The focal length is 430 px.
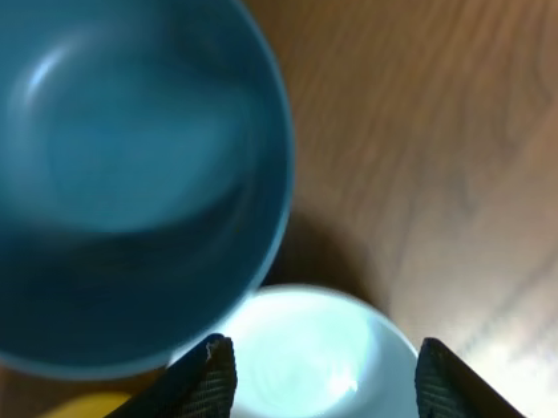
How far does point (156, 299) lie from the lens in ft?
0.691

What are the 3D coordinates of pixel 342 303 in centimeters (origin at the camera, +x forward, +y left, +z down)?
(21.3, -3.2, 4.7)

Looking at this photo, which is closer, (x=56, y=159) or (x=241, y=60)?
(x=241, y=60)

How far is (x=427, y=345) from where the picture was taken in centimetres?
8.5

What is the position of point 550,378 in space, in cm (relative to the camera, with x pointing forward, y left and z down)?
(21.0, -14.2, 8.9)

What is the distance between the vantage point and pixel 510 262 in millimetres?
205

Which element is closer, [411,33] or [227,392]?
[227,392]

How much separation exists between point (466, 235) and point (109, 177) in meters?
0.181

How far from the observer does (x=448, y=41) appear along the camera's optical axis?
19.6cm

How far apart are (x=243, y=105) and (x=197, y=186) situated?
46 millimetres

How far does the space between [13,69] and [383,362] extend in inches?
8.88

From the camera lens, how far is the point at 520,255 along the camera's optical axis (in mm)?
204

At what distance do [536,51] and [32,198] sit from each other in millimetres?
254

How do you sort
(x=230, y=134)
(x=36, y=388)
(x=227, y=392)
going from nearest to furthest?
(x=227, y=392) → (x=230, y=134) → (x=36, y=388)

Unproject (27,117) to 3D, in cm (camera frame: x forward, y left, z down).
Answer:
(22.1, 12.1, -4.4)

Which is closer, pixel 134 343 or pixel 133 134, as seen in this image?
pixel 134 343

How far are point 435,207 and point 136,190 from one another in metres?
0.150

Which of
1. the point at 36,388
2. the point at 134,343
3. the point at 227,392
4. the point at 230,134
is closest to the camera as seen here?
the point at 227,392

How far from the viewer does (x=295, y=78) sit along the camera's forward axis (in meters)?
0.208

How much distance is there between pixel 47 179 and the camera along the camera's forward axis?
0.227 metres

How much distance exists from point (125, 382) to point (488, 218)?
0.689ft

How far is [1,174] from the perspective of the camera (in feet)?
0.712

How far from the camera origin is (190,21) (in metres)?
0.201
